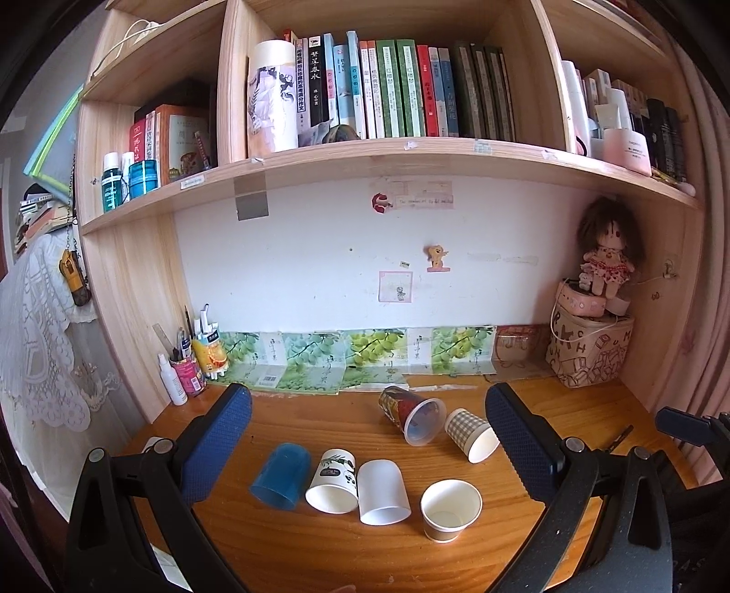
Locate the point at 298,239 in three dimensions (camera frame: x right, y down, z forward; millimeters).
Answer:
(-145, -140, 578)

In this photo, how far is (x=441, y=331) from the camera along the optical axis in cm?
62.5

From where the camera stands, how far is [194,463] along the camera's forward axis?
6.3cm

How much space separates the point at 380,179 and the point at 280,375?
1.658ft

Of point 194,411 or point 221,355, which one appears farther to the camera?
point 221,355

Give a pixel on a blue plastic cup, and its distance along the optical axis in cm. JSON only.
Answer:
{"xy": [281, 475], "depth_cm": 32.9}

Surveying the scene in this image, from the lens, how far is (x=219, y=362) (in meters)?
0.632

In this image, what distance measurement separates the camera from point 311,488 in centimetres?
30.3

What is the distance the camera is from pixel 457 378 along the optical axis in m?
0.602

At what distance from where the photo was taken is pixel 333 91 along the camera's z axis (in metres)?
0.320

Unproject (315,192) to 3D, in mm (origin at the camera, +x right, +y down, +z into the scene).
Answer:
(-104, -231, 536)

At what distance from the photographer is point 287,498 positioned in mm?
303

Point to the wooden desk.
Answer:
(320,548)

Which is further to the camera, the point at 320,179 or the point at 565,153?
the point at 320,179

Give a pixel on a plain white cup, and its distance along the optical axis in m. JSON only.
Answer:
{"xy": [382, 491], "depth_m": 0.305}

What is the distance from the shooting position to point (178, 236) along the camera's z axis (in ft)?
1.954

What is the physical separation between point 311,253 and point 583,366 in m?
0.654

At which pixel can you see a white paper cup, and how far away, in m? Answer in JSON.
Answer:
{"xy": [451, 510], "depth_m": 0.286}

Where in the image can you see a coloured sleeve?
[413,413]

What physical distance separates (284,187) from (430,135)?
320mm

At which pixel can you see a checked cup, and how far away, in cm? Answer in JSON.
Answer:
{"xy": [472, 434], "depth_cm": 37.2}

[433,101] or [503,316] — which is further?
[503,316]

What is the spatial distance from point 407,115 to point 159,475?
1.467 ft
